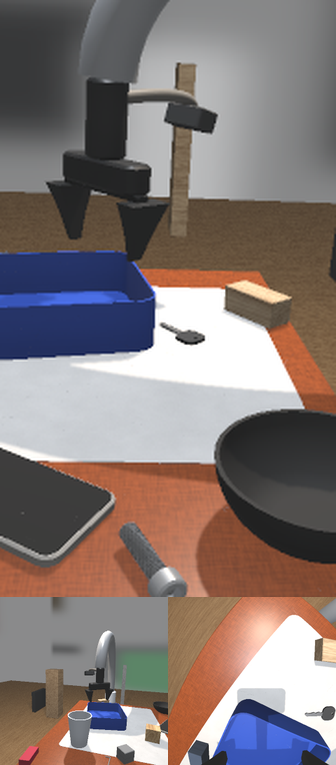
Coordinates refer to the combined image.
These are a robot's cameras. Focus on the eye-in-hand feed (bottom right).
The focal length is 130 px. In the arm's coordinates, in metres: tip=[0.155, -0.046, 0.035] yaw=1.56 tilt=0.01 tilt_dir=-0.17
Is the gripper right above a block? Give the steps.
Block: pixel (198, 754)
Going straight down, the gripper lands at: (264, 728)
Offset right in the image ≈ -0.118 m
Offset up in the image ≈ -0.040 m
Image right, in the arm's axes = (cos(yaw), sin(yaw)) = (cos(1.56), sin(1.56)) = (0.011, 1.000)
Image up, in the arm's axes = (-sin(yaw), cos(yaw)) = (-1.000, 0.011)
Move = offset right · image right + offset up · image up = -0.118 · (0.011, 1.000) + (-0.040) · (-1.000, 0.011) = (0.039, -0.118) m
New position = tip + move = (0.155, -0.046) + (0.039, -0.118) = (0.194, -0.164) m
Distance to move = √(0.039² + (-0.118)²) = 0.124 m
Lined up (within 0.02 m)? 0.124 ≥ 0.02, so no
